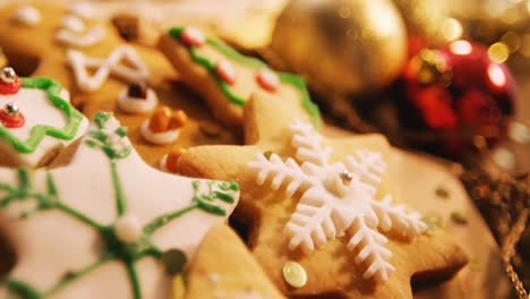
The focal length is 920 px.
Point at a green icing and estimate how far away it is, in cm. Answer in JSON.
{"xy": [251, 65], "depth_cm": 34.5}
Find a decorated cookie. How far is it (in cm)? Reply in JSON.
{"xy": [229, 75], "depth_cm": 32.6}
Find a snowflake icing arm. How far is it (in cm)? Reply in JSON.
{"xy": [281, 173], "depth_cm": 28.3}
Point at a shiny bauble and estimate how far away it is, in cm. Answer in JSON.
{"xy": [458, 97], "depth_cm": 39.5}
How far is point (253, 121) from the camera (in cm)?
31.0
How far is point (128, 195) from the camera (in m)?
0.257
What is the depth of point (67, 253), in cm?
24.5
